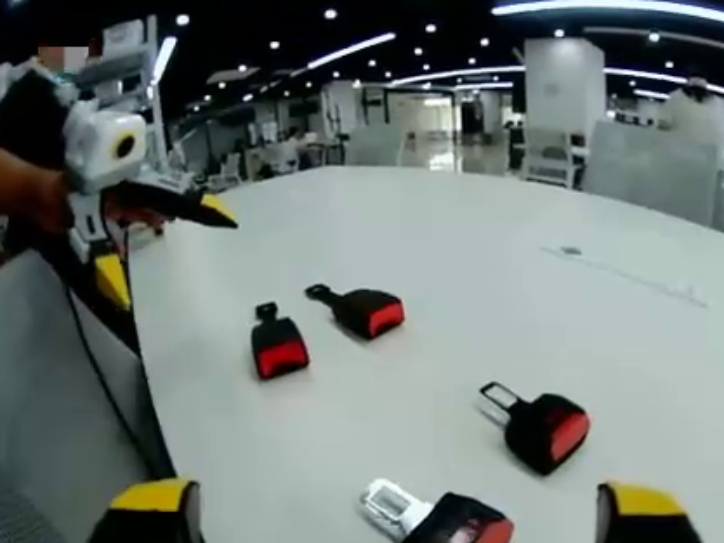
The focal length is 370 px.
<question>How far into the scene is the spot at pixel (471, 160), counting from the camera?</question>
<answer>564.0 cm.</answer>
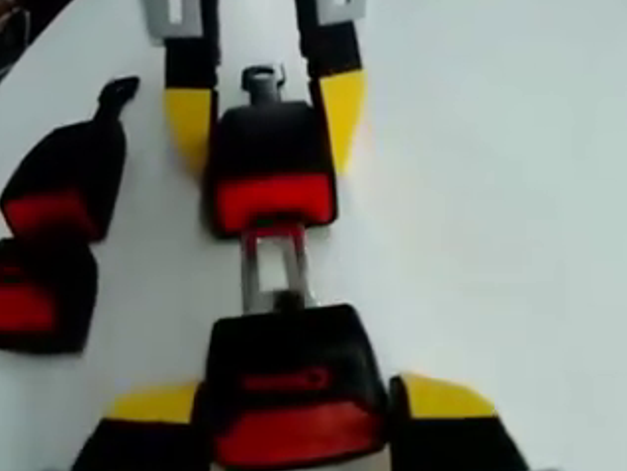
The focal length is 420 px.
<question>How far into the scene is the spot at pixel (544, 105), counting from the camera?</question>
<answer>25.0 cm.</answer>
